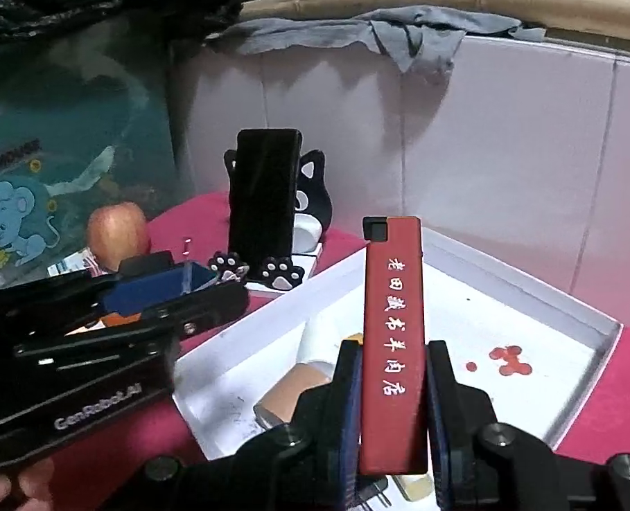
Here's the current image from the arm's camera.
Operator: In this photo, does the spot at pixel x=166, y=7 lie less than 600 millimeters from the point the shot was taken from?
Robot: Yes.
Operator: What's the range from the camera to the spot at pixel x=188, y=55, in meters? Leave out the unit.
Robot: 0.559
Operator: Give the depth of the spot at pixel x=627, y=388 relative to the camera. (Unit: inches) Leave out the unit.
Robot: 10.9
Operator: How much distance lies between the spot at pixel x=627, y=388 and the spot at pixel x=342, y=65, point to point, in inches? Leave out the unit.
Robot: 16.4
